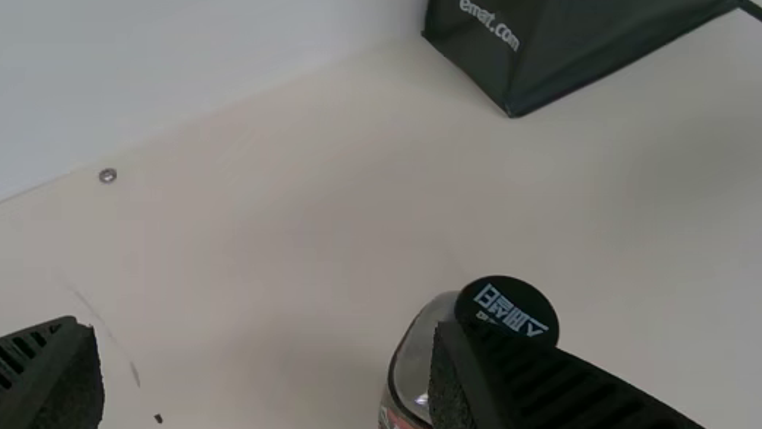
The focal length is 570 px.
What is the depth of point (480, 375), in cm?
9.8
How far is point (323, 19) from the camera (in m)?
0.47
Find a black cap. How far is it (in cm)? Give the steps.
Position in the image: (502, 301)
Opposite edges: (461, 292), (557, 318)
Span in the image = √((557 − 461)² + (318 − 292)²) = 99 px
Real span ≈ 3.5 cm
Depth = focal length × real span ÷ span in the image = 570 × 3.5 ÷ 99 = 20.2 cm
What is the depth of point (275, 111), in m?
0.49
